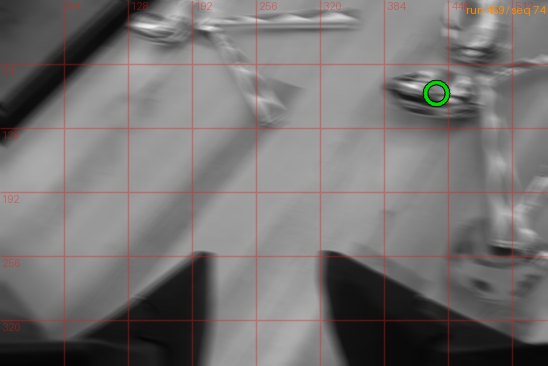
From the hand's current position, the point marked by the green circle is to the right.
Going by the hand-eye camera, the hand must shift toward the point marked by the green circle up.
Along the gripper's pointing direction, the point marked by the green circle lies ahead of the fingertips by 12.8 cm.
